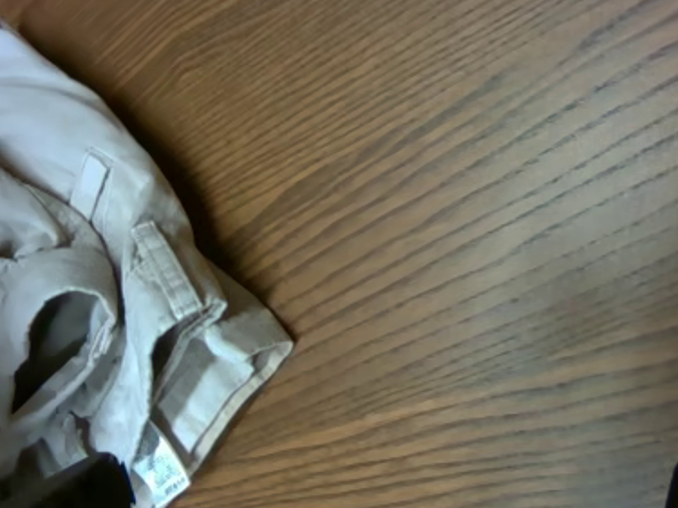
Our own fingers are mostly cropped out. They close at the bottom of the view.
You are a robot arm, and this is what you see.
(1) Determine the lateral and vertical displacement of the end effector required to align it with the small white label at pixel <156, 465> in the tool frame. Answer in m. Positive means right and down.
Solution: [-0.125, 0.142]
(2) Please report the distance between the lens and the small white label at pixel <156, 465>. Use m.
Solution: 0.299
